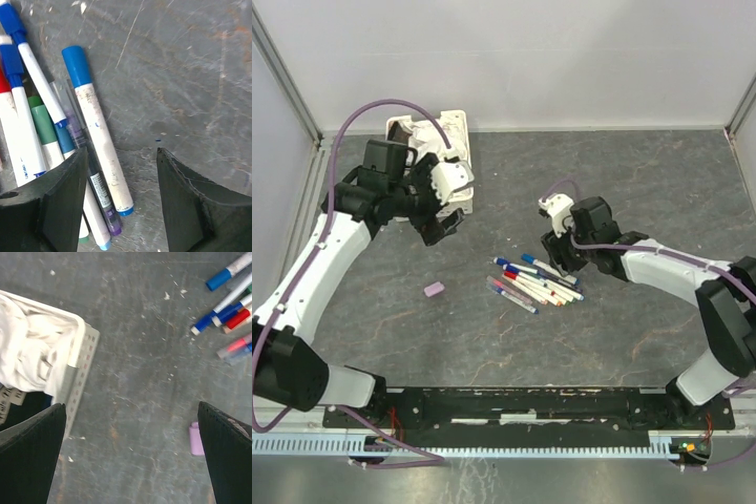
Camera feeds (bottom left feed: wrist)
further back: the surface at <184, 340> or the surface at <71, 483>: the surface at <71, 483>
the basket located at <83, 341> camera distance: 31.6 cm
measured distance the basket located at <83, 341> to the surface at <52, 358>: 4.8 cm
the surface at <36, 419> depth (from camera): 11.3 cm
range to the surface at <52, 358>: 29.9 cm
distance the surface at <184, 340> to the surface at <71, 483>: 30.9 cm
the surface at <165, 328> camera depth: 34.2 cm
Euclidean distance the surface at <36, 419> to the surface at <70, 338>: 19.5 cm
